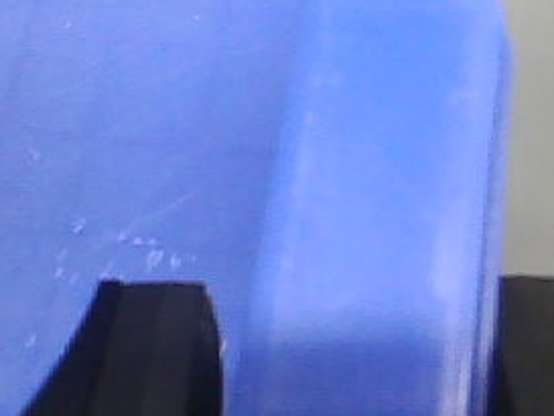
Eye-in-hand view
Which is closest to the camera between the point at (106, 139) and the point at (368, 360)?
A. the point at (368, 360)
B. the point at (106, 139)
A
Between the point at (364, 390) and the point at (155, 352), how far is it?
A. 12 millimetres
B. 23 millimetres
B
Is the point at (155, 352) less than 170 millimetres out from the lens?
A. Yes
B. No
A
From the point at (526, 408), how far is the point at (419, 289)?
15 millimetres
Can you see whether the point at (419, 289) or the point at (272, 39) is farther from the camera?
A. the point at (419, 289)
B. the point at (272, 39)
B
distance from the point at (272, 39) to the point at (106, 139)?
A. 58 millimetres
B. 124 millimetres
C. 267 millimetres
A
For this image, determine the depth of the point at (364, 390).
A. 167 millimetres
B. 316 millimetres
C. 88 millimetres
C
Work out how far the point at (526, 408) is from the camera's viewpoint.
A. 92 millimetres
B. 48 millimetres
A
